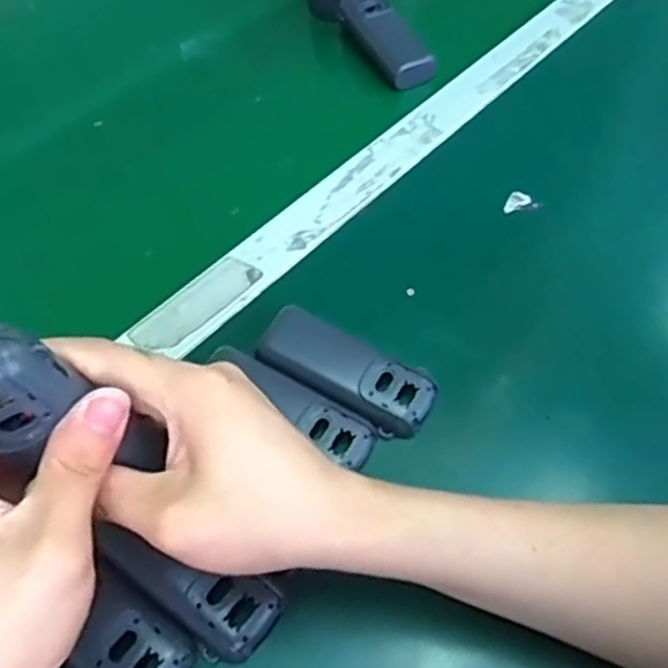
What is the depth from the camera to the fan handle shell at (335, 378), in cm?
42.8
